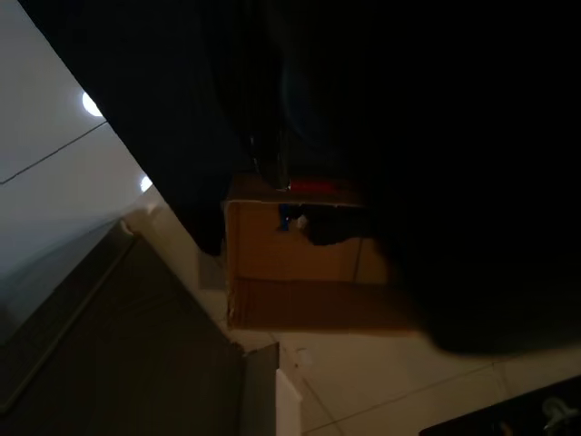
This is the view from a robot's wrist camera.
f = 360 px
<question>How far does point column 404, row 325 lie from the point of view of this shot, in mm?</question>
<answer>714 mm</answer>
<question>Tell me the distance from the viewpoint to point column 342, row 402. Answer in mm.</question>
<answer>1009 mm</answer>
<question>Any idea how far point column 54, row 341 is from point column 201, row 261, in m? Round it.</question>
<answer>0.35 m</answer>
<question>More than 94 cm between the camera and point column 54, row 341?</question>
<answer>No</answer>
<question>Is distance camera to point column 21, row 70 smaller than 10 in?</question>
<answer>No</answer>
